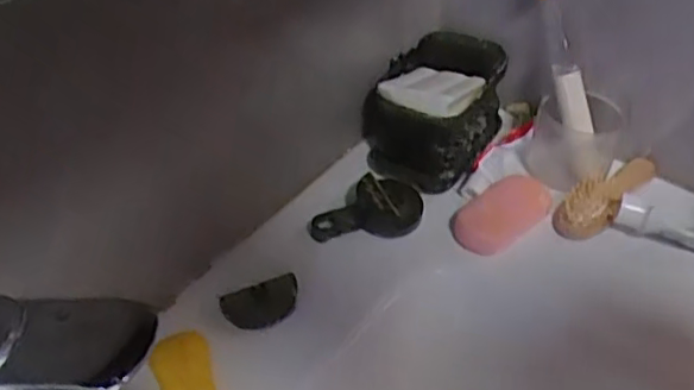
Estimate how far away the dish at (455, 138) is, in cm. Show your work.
Edge pixels: (433, 31), (433, 194)
True size ~ 14.8 cm
Size in the image = 194 - 31 = 163 px
Focal length ~ 730 px
Depth = focal length * true size / size in the image = 730 * 14.8 / 163 = 66.3 cm
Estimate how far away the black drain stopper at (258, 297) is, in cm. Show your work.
Edge pixels: (221, 312), (297, 286)
True size ~ 5.9 cm
Size in the image = sqrt((297 - 221)**2 + (312 - 286)**2) = 80 px
Depth = focal length * true size / size in the image = 730 * 5.9 / 80 = 53.8 cm
